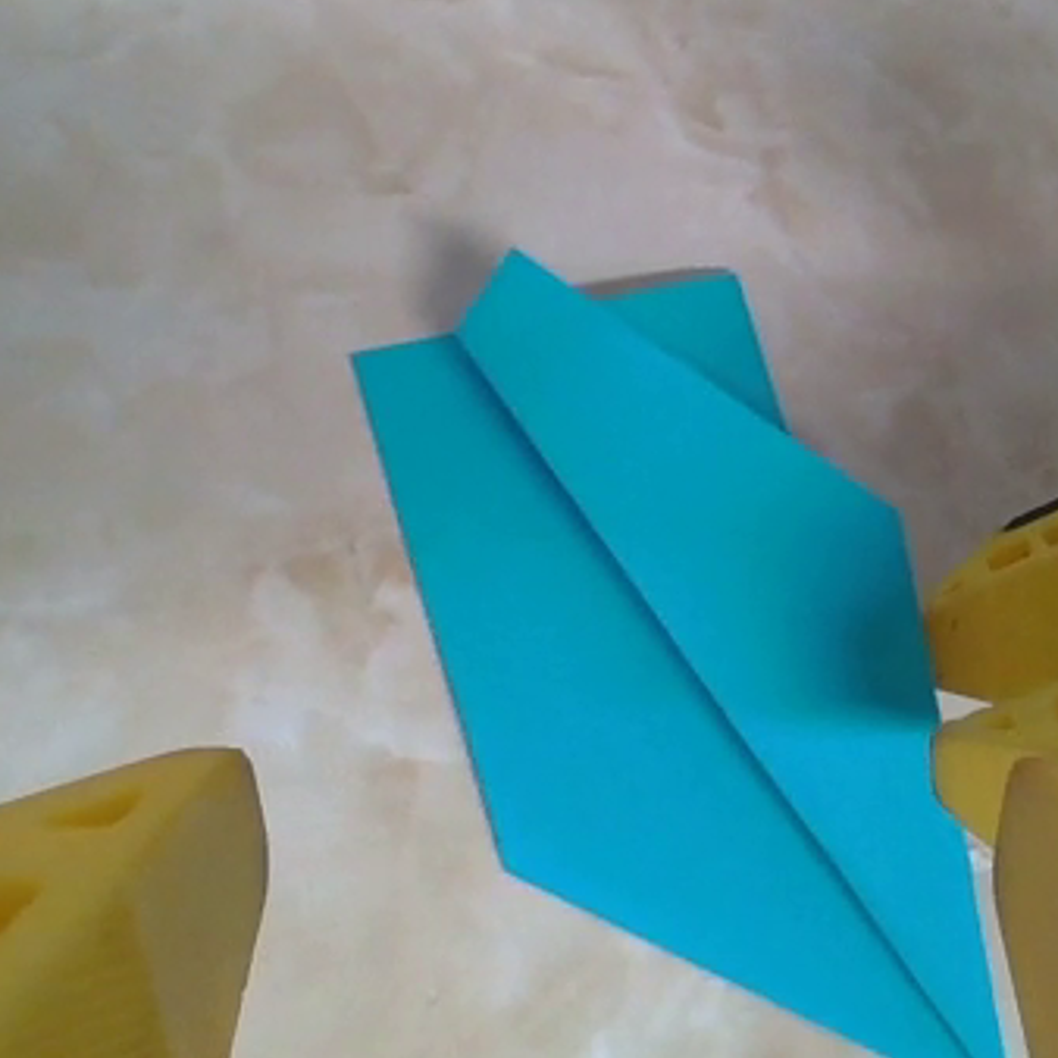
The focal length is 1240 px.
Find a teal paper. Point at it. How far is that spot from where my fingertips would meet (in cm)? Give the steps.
Where the fingertips would meet: at (631, 816), depth ≈ 9.4 cm
Teal paper: at (674, 615), depth ≈ 24.3 cm
Forward = object depth − fingertip depth = 24.3 − 9.4 = 14.9 cm
Right of the fingertips ≈ 1.0 cm
Down from the fingertips ≈ 1.4 cm
Total distance = √(forward² + right² + down²) = √(14.9² + 1.0² + 1.4²) = 15.0 cm
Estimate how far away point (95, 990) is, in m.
0.068
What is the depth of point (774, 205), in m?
0.298
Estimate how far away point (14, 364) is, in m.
0.194
